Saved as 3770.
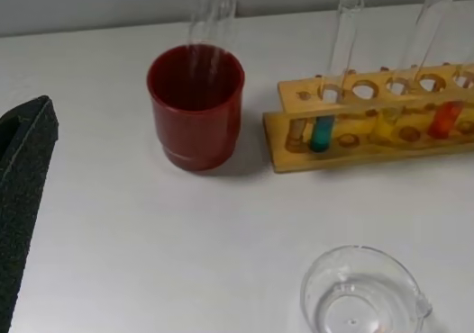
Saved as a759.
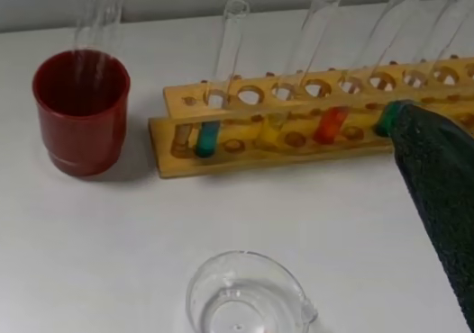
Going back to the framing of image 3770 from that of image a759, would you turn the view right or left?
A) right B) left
B)
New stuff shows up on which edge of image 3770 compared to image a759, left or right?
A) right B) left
B)
